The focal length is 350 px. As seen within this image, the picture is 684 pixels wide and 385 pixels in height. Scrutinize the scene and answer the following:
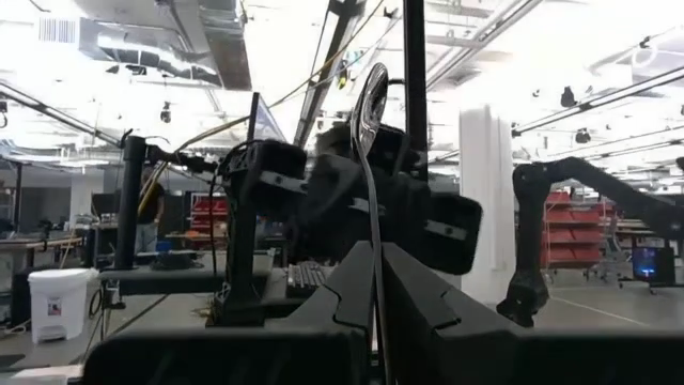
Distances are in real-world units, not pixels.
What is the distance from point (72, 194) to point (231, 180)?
17.602 ft

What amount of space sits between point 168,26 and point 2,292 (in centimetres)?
319.6

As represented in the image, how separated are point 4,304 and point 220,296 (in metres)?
4.251

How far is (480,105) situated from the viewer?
162.93 inches

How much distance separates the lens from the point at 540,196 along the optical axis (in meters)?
0.781

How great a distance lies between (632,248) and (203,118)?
6674 mm

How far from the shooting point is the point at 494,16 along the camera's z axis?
282.2 centimetres

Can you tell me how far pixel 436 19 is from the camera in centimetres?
298.7

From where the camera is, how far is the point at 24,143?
432.2cm

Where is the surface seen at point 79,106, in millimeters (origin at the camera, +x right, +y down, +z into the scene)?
(-3529, -1187, 4545)

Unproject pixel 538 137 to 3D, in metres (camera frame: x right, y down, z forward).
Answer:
(2.929, -0.885, 5.216)

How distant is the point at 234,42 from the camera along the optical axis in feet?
10.119

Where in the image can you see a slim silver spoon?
(372, 107)

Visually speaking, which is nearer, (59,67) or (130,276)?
(130,276)

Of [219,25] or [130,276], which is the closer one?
[130,276]

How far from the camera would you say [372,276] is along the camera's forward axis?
8.0 cm

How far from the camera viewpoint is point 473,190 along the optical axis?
418.1 cm

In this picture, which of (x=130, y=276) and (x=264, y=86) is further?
(x=264, y=86)
